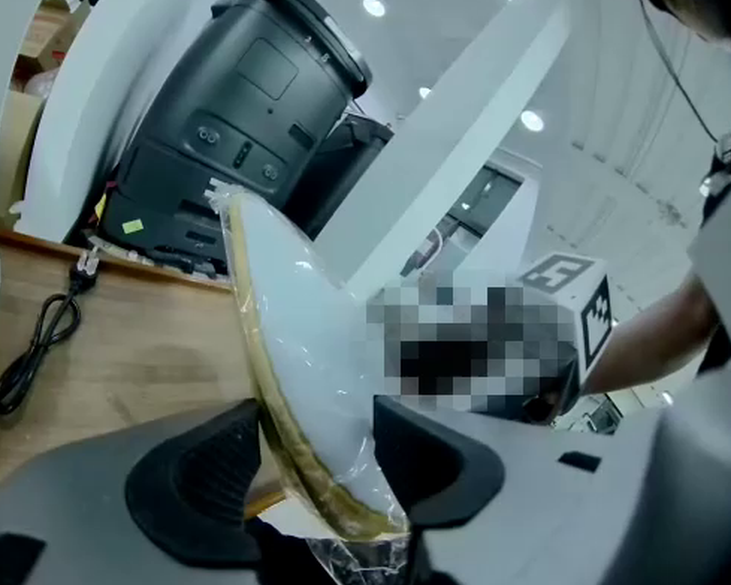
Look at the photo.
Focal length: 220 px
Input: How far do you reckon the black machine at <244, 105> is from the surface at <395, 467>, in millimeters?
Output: That's roughly 774 millimeters.
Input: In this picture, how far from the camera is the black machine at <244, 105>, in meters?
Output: 0.454 meters.
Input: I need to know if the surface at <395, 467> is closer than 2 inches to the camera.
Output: nope
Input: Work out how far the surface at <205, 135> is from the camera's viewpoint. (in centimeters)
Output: 43.7 centimeters, roughly.
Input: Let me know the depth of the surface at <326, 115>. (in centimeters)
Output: Looks like 65.7 centimeters.
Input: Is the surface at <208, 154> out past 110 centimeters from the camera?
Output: nope
